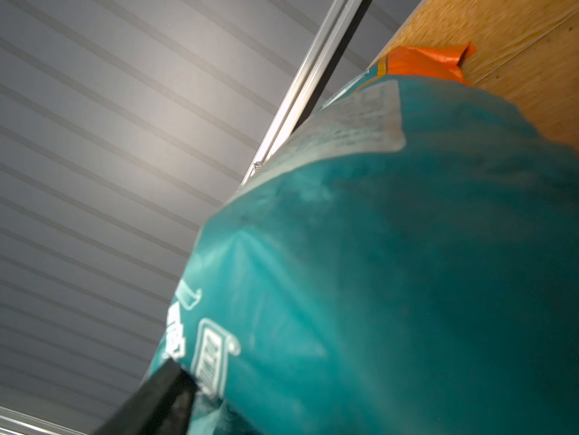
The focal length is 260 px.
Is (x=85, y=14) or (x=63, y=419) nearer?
(x=85, y=14)

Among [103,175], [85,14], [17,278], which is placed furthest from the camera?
[17,278]

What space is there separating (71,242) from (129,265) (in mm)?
104

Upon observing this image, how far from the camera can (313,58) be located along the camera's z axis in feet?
1.08

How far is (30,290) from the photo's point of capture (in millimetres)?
505

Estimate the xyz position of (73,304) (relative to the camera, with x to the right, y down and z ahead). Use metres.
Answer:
(-0.425, 0.160, 0.519)

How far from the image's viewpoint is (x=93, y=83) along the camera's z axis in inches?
14.48

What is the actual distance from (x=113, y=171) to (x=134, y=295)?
230 mm

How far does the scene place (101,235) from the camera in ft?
1.51

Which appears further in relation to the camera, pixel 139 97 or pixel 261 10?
pixel 139 97

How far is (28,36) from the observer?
0.34 metres

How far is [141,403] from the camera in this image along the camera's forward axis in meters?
0.07

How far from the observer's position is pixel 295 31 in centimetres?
34.5

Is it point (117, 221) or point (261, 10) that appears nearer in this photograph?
point (261, 10)

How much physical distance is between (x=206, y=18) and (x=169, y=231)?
0.31 meters

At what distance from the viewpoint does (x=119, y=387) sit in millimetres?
609

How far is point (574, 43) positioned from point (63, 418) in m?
1.02

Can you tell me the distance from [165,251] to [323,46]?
40.3 centimetres

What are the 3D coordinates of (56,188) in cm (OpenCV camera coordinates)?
(-38.3, -4.5, 42.8)

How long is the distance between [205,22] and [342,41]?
0.601 feet

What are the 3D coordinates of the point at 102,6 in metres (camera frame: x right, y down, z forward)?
(-0.243, -0.255, 0.332)

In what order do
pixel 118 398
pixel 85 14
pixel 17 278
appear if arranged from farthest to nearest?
pixel 118 398 → pixel 17 278 → pixel 85 14

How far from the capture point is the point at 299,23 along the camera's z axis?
341 mm
